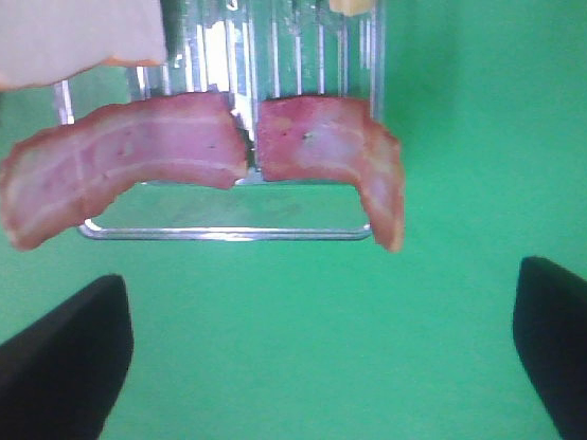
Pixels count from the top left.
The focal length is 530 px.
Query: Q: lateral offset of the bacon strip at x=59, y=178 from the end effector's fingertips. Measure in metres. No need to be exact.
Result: left 0.10
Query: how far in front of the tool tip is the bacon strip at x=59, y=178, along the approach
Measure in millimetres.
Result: 100
